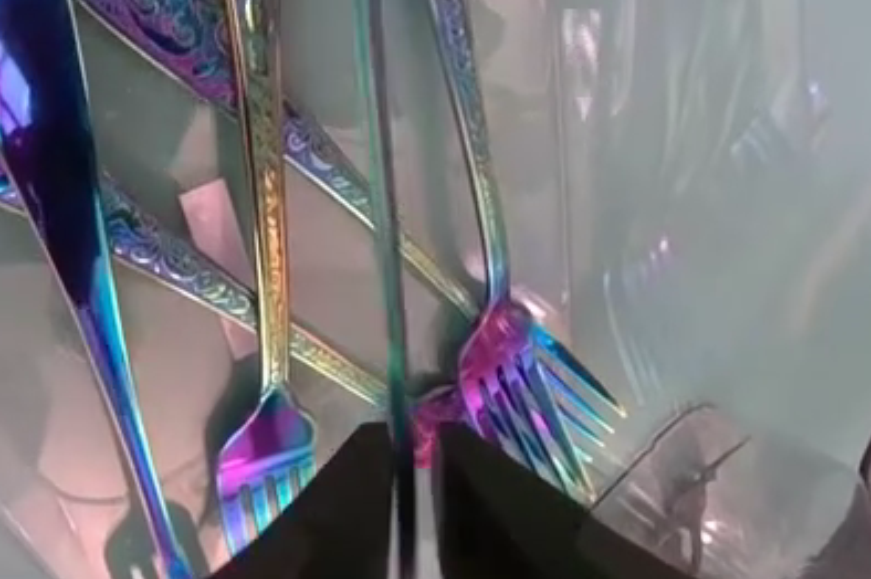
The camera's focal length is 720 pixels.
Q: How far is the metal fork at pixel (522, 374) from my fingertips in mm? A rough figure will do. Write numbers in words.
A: ninety-six millimetres
